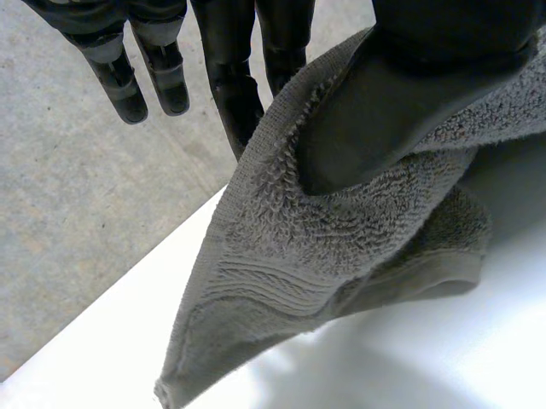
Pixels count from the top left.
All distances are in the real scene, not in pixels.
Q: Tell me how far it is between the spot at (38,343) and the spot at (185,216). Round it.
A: Approximately 14 inches.
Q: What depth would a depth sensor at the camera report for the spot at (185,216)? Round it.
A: Approximately 29 inches.
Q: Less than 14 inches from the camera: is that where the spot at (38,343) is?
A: No.
